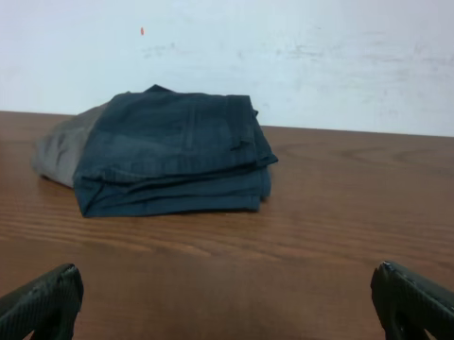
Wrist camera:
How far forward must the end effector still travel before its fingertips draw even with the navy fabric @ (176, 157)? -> The fingertips would draw even with the navy fabric @ (176, 157) after a forward move of 0.279 m.
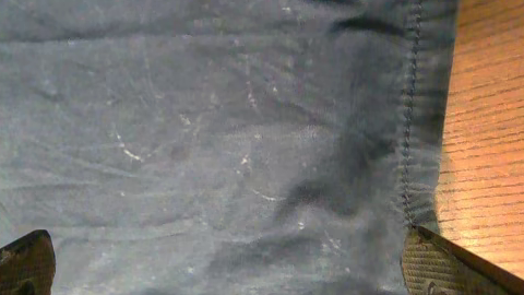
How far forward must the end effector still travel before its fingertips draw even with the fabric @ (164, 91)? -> The fingertips would draw even with the fabric @ (164, 91) after a forward move of 0.087 m.
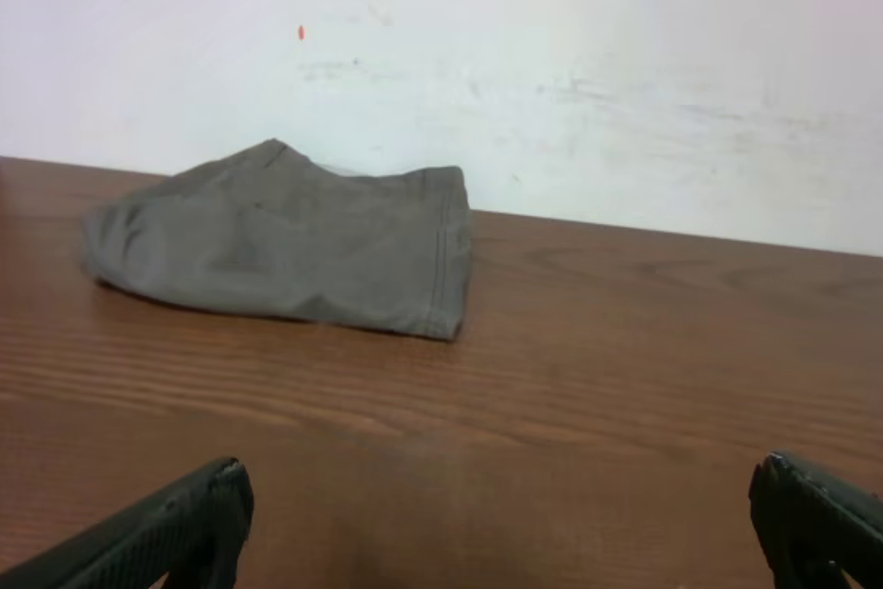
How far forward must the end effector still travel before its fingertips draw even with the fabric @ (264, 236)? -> The fingertips would draw even with the fabric @ (264, 236) after a forward move of 0.337 m.
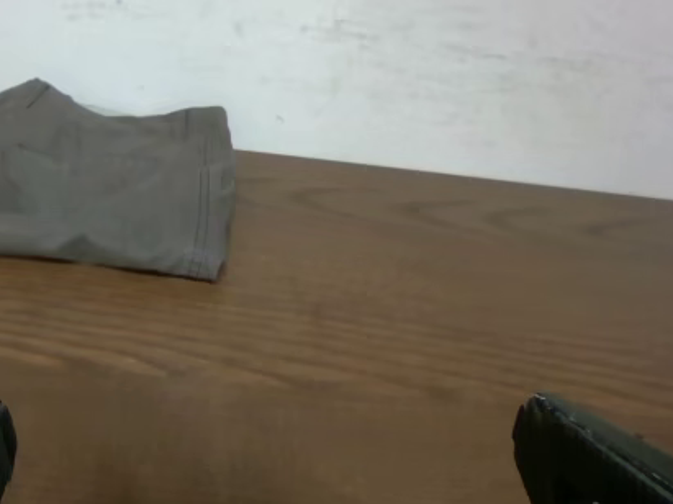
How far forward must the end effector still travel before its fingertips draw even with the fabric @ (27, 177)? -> The fingertips would draw even with the fabric @ (27, 177) after a forward move of 0.336 m.
